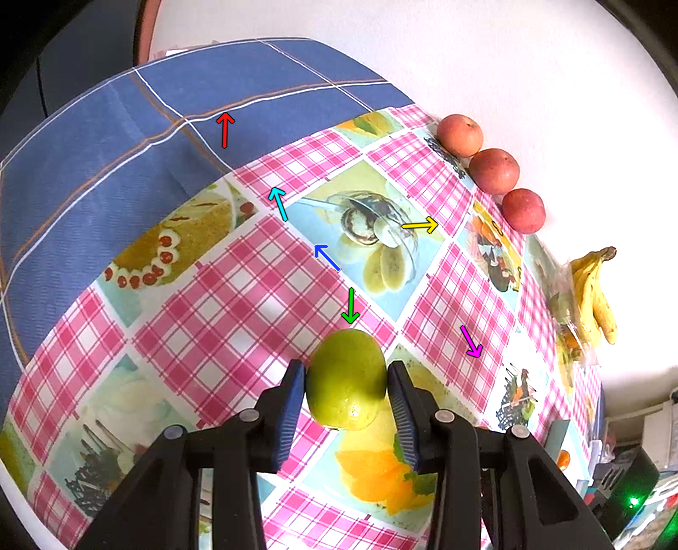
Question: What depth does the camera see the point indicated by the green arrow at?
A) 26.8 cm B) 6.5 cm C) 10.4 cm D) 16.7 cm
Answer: D) 16.7 cm

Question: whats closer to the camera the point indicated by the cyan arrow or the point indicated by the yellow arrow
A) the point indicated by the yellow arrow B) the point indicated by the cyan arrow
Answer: B) the point indicated by the cyan arrow

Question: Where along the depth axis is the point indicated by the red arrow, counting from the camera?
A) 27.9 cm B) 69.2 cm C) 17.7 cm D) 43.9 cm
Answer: C) 17.7 cm

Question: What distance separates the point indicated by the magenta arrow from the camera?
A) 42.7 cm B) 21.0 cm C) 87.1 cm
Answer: B) 21.0 cm

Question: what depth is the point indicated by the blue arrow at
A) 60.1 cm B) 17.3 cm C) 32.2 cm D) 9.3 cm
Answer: B) 17.3 cm

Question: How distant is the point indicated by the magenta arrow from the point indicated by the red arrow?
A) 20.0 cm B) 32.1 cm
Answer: B) 32.1 cm

